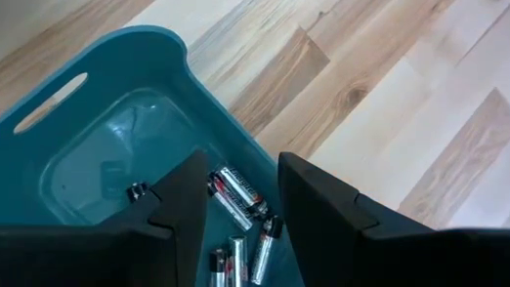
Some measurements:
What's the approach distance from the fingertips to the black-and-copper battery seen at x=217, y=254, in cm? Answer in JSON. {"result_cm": 8.2}
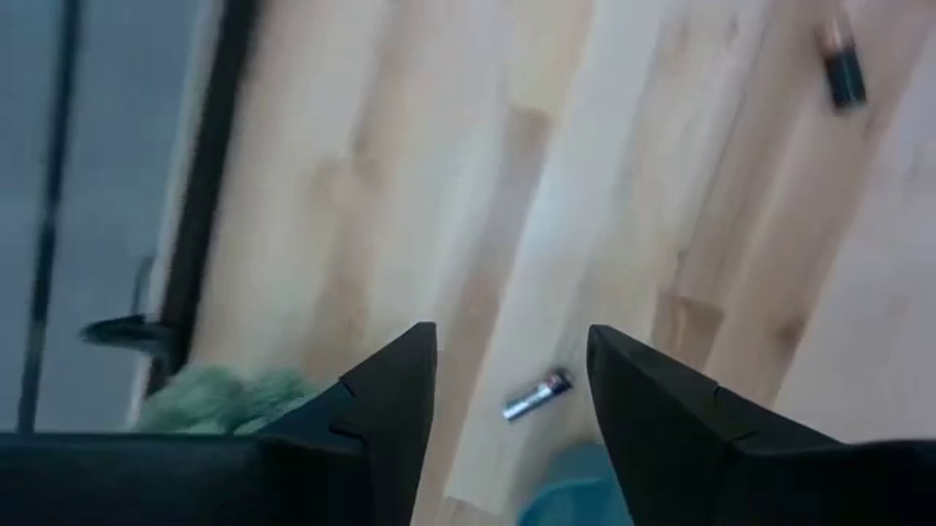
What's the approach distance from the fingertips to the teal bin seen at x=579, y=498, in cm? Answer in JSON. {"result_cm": 14.3}
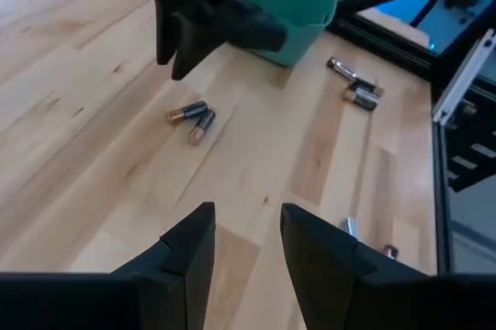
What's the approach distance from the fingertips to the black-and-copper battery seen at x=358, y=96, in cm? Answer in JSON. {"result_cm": 34.9}
